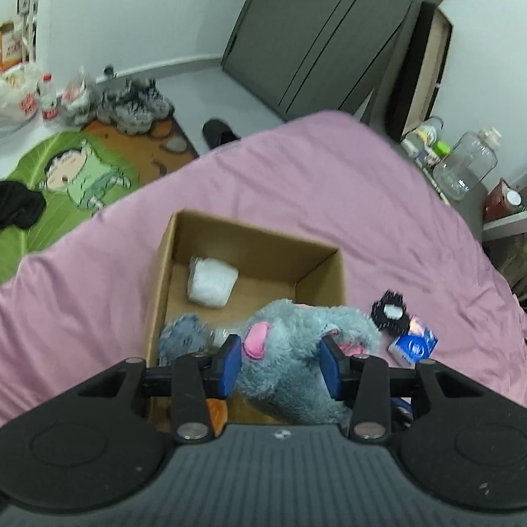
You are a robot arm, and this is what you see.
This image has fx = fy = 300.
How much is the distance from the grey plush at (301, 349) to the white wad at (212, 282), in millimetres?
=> 147 mm
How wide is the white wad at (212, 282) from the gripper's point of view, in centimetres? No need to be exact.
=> 4 cm
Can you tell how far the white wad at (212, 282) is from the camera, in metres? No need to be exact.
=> 0.27 m
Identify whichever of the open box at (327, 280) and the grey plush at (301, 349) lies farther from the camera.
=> The open box
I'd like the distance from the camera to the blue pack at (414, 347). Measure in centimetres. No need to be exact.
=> 35 cm
